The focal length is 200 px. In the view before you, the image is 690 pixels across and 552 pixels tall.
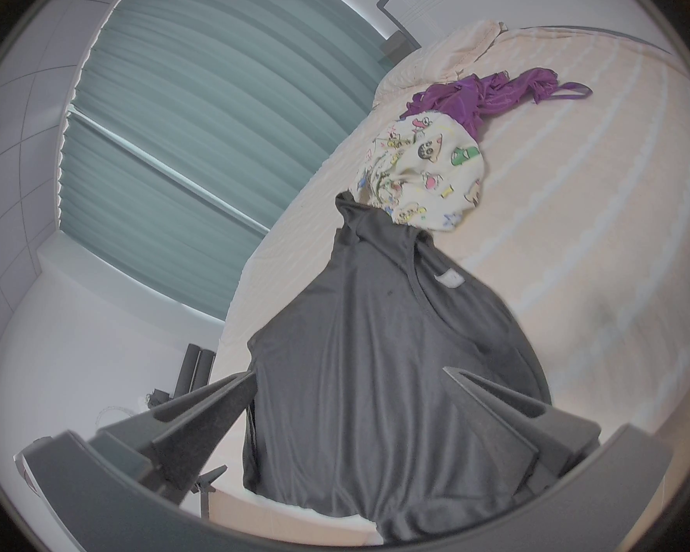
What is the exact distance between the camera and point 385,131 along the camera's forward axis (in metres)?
0.367

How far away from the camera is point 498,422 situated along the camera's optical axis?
1.82 inches

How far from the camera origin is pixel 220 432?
0.189 feet

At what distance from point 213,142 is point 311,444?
5.944 ft

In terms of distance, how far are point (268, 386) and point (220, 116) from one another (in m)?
1.690

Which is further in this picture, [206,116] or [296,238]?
[206,116]

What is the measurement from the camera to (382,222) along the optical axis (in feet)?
1.128

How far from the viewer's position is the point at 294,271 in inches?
24.64

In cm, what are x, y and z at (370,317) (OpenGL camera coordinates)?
(3.8, -6.1, -29.4)

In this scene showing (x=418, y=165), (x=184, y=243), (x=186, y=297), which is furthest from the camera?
(x=186, y=297)

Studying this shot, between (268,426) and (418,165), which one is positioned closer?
(418,165)

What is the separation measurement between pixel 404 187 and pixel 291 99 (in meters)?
1.413

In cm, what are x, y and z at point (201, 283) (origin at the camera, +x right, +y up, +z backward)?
(-162.6, -9.0, -198.6)

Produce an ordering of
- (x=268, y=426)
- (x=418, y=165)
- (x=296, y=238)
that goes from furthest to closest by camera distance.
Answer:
(x=296, y=238) > (x=268, y=426) > (x=418, y=165)

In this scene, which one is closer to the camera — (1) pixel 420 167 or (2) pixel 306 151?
(1) pixel 420 167

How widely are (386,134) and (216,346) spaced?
2819 millimetres

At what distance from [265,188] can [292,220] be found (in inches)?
29.40

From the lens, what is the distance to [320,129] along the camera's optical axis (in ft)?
4.152

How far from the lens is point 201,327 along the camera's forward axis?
7.282ft

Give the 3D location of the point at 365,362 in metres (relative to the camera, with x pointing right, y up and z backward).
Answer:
(0.029, -0.116, -0.260)

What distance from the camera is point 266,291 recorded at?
2.491 feet

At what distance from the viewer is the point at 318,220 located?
26.86 inches

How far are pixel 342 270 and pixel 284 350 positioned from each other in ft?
0.738
